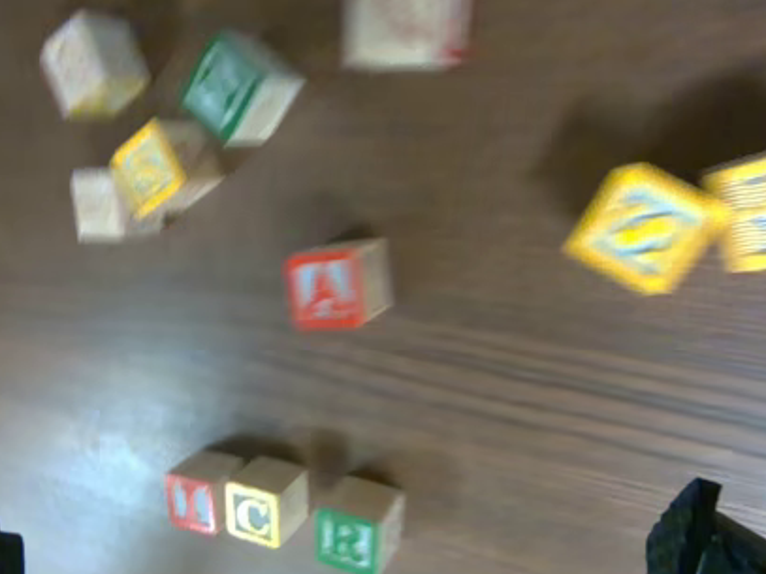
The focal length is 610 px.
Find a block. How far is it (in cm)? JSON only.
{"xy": [646, 230], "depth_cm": 18.4}
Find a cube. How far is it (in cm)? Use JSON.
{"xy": [241, 91], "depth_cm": 23.7}
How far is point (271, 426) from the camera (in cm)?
31.3
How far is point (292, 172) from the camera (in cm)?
26.9
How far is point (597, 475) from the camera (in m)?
0.24
